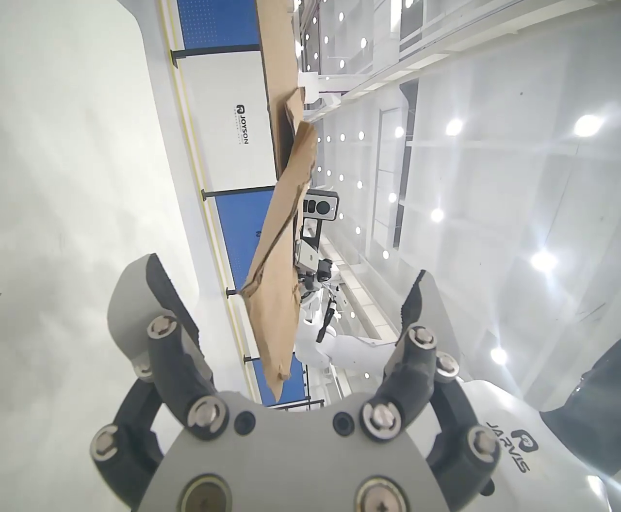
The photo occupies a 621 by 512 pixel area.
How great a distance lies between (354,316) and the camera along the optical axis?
6533 mm

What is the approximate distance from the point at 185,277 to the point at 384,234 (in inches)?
247.06

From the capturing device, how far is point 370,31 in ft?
15.652

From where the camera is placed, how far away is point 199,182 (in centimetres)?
271.8

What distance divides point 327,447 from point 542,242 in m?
4.869

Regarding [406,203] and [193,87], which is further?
[406,203]

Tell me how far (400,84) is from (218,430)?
658.9 cm

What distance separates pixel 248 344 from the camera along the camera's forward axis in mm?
3921

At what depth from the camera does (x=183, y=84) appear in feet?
7.551

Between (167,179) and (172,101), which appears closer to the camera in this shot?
(167,179)

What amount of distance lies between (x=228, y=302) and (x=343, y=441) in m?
3.663

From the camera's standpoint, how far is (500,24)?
259.3 centimetres

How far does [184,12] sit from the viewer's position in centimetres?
201.3

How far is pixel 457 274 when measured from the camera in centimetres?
443.7

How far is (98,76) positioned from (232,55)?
8.871 feet

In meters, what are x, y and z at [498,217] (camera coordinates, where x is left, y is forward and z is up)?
(-3.360, 3.708, 0.708)

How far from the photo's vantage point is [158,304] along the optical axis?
0.083 m

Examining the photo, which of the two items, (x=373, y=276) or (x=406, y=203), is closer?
(x=406, y=203)

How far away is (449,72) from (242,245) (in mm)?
4812

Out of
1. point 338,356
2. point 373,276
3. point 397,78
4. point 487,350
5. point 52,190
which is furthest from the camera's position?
point 373,276

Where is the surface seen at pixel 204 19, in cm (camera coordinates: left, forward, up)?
(88.7, 206.1, 232.0)

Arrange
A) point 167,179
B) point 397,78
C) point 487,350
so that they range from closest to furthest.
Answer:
1. point 167,179
2. point 487,350
3. point 397,78

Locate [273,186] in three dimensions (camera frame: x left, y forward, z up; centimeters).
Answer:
(28.7, 285.5, 91.1)
